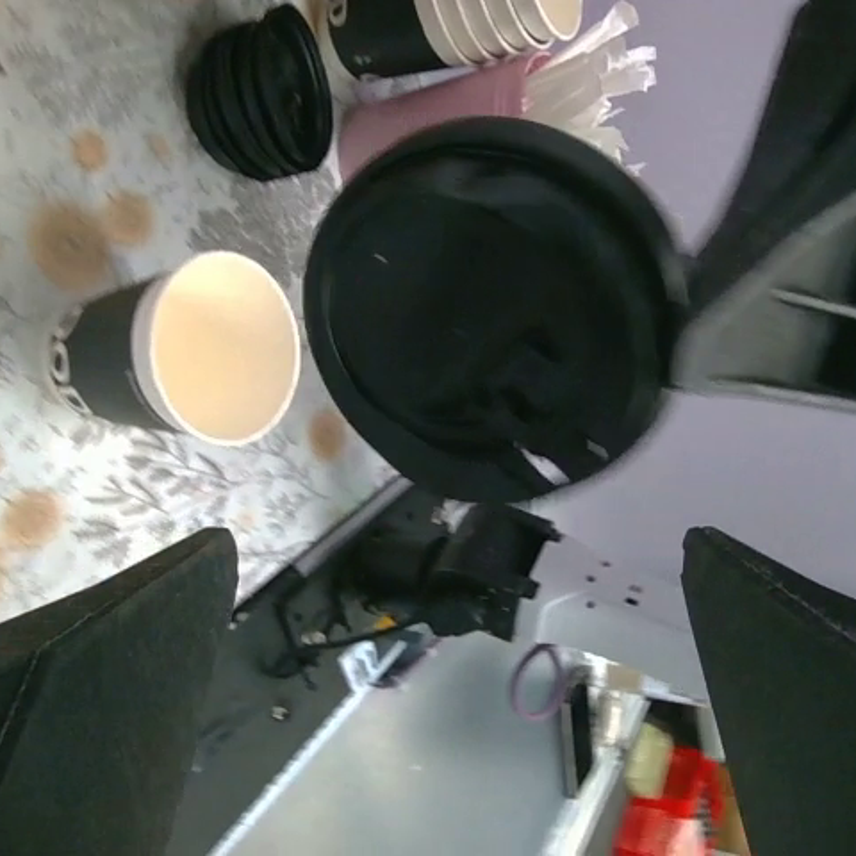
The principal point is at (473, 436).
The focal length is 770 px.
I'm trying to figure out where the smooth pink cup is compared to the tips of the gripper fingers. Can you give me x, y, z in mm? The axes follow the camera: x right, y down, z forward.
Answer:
12, -249, 365
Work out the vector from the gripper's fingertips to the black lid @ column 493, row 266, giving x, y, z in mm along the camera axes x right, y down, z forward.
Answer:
6, -53, 5
